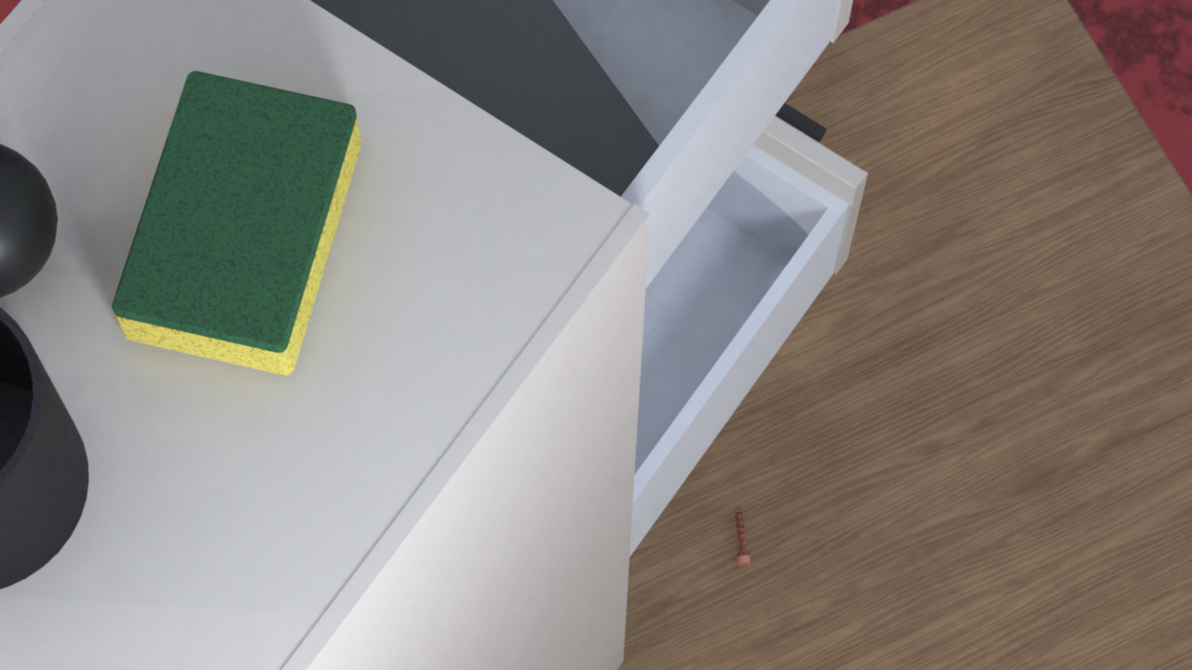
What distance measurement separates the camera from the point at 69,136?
37.71 inches

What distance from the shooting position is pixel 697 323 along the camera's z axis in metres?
1.49

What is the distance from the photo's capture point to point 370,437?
0.92m

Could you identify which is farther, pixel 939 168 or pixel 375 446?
pixel 939 168

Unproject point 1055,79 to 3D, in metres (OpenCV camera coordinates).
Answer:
(0.300, -0.167, 1.699)

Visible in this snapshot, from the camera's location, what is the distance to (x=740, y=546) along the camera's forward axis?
1577 mm

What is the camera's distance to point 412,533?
35.68 inches

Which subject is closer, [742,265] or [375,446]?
[375,446]

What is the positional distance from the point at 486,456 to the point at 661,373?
54.2cm

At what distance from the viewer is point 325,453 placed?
913 mm

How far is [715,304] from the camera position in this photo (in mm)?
1490

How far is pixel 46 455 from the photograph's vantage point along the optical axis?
84.5cm

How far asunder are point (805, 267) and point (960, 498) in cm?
26.1

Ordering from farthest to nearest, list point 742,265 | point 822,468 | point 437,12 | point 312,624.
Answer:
1. point 822,468
2. point 742,265
3. point 437,12
4. point 312,624

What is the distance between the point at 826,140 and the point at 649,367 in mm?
278

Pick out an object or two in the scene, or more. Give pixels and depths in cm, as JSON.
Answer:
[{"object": "bolt", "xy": [741, 540], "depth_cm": 157.8}]

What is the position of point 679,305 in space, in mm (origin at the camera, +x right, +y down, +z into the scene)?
(48, -17, 1490)

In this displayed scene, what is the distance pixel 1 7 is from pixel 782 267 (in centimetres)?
132.9
